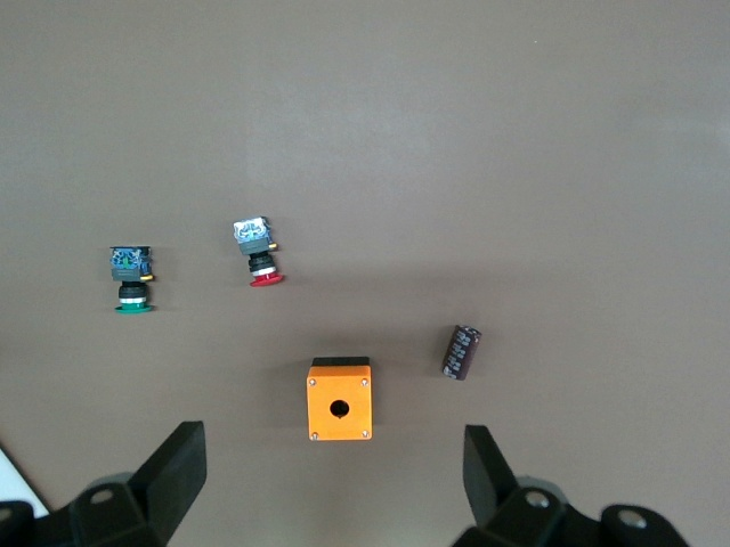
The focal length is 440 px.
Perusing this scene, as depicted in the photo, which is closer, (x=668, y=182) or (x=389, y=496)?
(x=668, y=182)

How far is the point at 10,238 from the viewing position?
517 millimetres

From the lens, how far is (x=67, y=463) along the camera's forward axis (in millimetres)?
573

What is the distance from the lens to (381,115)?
502 mm

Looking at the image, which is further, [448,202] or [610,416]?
[610,416]

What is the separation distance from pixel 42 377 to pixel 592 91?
750 mm

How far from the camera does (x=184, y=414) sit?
0.564m

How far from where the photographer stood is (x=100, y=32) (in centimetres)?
47.9

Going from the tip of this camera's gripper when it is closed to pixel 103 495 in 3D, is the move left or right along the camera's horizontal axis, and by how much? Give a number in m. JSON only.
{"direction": "left", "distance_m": 0.054}

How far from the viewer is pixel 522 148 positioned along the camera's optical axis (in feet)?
1.681

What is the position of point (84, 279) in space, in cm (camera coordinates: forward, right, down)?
(52.7, -34.1, 0.5)

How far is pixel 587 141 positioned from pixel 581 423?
359 mm

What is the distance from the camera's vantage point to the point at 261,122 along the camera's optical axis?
500mm

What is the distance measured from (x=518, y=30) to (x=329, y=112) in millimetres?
230

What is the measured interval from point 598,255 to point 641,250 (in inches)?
2.14

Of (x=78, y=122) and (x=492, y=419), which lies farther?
(x=492, y=419)

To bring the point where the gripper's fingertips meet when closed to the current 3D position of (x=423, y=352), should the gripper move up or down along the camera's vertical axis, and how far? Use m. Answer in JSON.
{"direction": "down", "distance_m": 0.038}

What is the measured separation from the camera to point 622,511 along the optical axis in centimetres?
9.9

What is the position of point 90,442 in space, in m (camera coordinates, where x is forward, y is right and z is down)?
(0.568, -0.360, 0.218)

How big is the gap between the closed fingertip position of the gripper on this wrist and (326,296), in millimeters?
379

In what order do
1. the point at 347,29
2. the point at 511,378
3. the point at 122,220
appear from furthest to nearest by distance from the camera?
1. the point at 511,378
2. the point at 122,220
3. the point at 347,29

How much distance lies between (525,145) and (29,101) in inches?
22.24

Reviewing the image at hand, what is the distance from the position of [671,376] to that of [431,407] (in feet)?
1.033

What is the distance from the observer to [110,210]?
51.3 centimetres

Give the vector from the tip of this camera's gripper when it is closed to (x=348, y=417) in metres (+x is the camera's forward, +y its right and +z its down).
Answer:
(0.339, -0.011, 0.103)

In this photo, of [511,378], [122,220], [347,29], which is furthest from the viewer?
[511,378]

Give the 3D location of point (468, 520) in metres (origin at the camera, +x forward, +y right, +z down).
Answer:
(0.601, 0.138, 0.337)
